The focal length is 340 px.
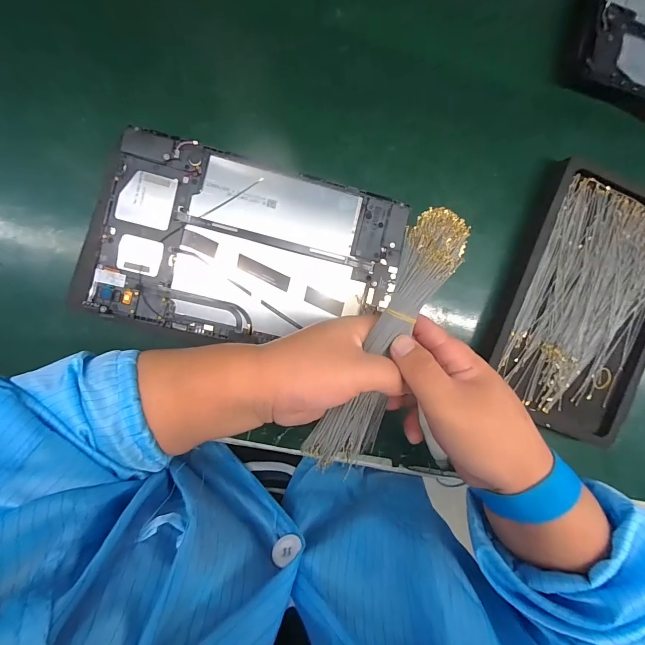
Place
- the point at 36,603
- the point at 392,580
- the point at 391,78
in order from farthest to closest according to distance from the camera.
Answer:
the point at 391,78 > the point at 392,580 > the point at 36,603

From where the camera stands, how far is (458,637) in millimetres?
173

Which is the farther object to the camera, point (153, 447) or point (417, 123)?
point (417, 123)

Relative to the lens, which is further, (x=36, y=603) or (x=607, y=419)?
(x=607, y=419)

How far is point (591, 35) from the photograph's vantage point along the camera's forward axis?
31.0 cm

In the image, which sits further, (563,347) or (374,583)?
(563,347)

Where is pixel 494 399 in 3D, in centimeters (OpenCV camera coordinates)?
(10.0, 4.5, 19.4)

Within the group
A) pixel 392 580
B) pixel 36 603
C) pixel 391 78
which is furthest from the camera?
pixel 391 78

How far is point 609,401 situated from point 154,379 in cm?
41.3

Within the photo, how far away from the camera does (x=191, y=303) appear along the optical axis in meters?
0.28

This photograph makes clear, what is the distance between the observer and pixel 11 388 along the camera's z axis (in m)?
0.18

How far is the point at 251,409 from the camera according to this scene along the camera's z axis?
0.679 feet

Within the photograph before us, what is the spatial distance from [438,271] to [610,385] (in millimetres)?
271

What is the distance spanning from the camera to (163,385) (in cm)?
19.8

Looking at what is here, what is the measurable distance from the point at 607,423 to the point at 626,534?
19.8 cm

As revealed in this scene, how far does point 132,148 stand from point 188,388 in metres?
0.20

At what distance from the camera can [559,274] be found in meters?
0.32

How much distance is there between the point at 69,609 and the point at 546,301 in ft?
1.29

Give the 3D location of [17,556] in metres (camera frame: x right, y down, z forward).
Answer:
(-0.123, 0.094, 0.135)

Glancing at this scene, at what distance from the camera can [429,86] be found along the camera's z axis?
12.13 inches

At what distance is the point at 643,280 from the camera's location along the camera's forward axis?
0.33 m

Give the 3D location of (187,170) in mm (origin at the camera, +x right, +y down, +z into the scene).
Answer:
(-109, -122, 270)

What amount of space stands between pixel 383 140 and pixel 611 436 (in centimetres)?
36.3
